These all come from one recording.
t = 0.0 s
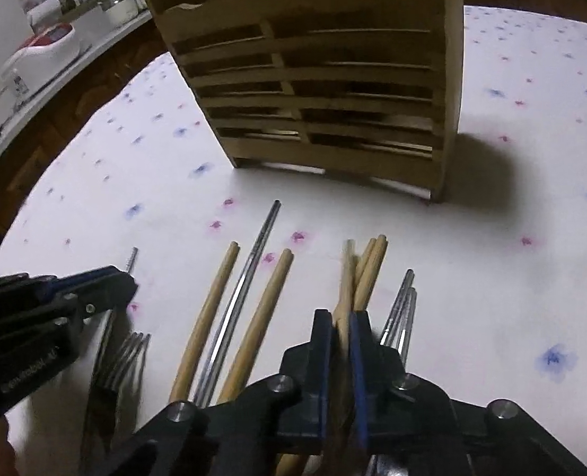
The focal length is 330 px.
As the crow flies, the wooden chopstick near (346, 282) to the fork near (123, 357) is 129 mm.
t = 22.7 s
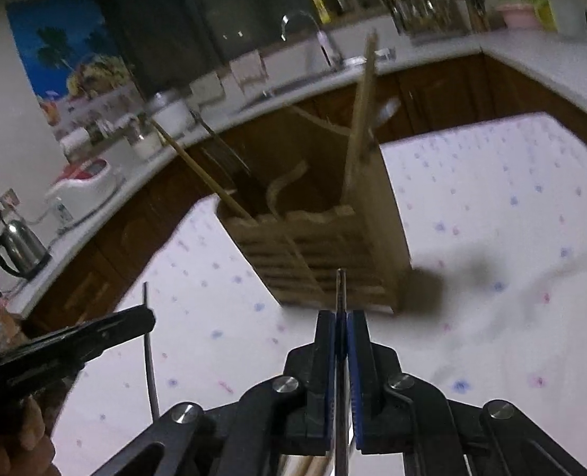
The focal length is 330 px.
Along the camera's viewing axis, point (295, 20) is 1523 mm out.
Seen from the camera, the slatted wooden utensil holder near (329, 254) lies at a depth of 269 mm.
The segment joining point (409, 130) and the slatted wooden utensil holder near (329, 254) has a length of 1141 mm.
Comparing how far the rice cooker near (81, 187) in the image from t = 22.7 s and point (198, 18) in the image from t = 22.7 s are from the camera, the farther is point (198, 18) in the image from t = 22.7 s.
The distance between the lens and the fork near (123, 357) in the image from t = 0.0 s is 156 mm.
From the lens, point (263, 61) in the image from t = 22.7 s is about 1710 mm away.
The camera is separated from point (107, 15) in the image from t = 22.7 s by 1767 mm.
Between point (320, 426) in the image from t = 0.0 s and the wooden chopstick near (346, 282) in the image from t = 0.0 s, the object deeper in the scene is the wooden chopstick near (346, 282) in the image from t = 0.0 s.
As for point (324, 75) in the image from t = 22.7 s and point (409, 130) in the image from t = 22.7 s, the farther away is point (324, 75) in the image from t = 22.7 s.
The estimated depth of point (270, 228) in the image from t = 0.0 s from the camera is 176 mm.
